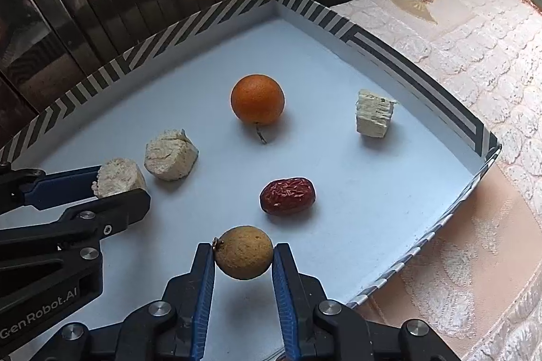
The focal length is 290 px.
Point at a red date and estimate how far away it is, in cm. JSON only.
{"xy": [287, 196], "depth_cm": 14.5}
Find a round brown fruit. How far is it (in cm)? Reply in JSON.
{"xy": [244, 252], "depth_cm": 11.3}
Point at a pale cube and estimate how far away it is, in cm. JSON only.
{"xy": [376, 120], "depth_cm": 14.8}
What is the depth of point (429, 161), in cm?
15.2
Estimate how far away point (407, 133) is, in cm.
16.4
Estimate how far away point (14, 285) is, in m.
0.066
